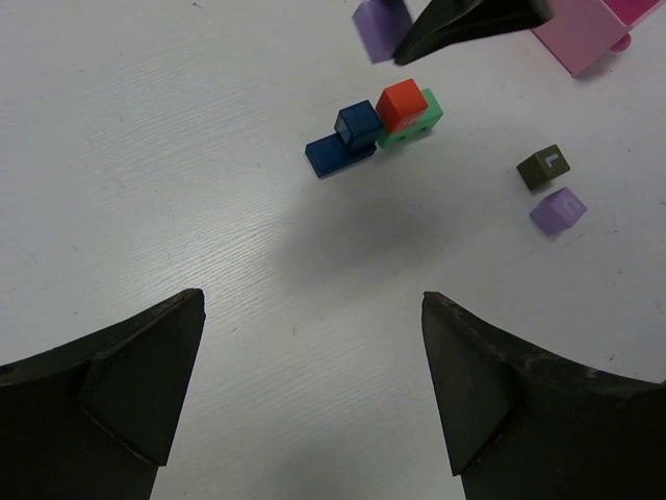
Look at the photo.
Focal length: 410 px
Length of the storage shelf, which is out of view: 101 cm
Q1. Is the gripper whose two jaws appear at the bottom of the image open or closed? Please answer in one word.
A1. Open

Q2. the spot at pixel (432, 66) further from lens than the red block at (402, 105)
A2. Yes

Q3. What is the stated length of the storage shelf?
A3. 101 cm

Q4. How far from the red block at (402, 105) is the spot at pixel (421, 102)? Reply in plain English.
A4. The distance separating the spot at pixel (421, 102) and the red block at (402, 105) is roughly 0.019 metres.

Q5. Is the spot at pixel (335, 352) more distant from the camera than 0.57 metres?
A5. No

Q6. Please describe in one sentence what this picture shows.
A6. The picture shows several small coloured blocks on a pale surface, viewed from above between two dark gripper jaws, with another dark gripper and a pink container partly visible at the top.

